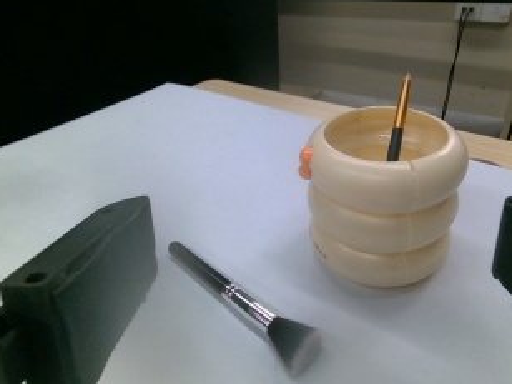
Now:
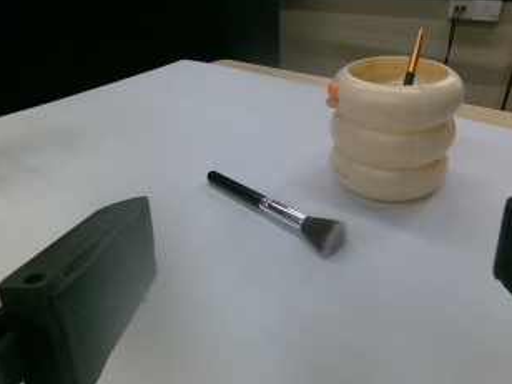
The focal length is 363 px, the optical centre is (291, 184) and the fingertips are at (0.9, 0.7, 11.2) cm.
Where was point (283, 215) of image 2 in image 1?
[249, 312]
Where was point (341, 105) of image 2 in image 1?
[315, 178]
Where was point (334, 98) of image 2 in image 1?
[307, 169]
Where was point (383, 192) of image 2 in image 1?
[369, 277]
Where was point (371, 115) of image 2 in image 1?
[351, 194]
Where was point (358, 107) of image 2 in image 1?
[335, 183]
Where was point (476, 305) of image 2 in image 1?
out of view
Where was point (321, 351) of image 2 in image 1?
out of view
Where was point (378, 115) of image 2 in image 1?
[359, 195]
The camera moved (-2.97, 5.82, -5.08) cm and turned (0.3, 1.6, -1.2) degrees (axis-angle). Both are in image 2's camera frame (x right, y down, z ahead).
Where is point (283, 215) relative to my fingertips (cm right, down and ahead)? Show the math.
Same point in image 1: (249, 312)
Lens distortion: small
With the camera's turn undone = (249, 312) rotated by (-0.3, -1.6, 1.2) degrees = (236, 314)
Parallax in y = 314 - 215 = 99 px
Pixels from centre = 314 - 184 = 130 px
Depth = (focal length * move down - pixels from centre * move ahead) / parallax = (363 * 5.82 - 130 * (-5.08)) / 99 = (2112.66 - (-660.4)) / 99 = 2773.06 / 99 = 28.0 cm
Right of the camera = (x - centre x) * depth / focal length = (283 - 291) * 28.0 / 363 = -0.6 cm
Down from the camera = (y - centre y) * depth / focal length = (215 - 184) * 28.0 / 363 = 2.4 cm
Offset = (right, down, depth) - fingertips = (-0.6, 2.4, 28.0) - (0.9, 0.7, 11.2) = (-1.5, 1.7, 16.8) cm
Is that point where the fingertips would close? no
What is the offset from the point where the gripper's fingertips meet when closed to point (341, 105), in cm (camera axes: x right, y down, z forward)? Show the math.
Same point in image 1: (315, 178)
Lens distortion: small
With the camera's turn undone = (315, 178) rotated by (-0.3, -1.6, 1.2) degrees = (305, 180)
Parallax in y = 180 - 105 = 75 px
Pixels from centre = 180 - 184 = -4 px
Depth = (focal length * move down - pixels from centre * move ahead) / parallax = (363 * 5.82 - (-4) * (-5.08)) / 75 = (2112.66 - 20.32) / 75 = 2092.34 / 75 = 27.9 cm
Right of the camera = (x - centre x) * depth / focal length = (341 - 291) * 27.9 / 363 = 3.8 cm
Down from the camera = (y - centre y) * depth / focal length = (105 - 184) * 27.9 / 363 = -6.1 cm
Offset = (right, down, depth) - fingertips = (3.8, -6.1, 27.9) - (0.9, 0.7, 11.2) = (2.9, -6.8, 16.7) cm
Is that point where the fingertips would close? no
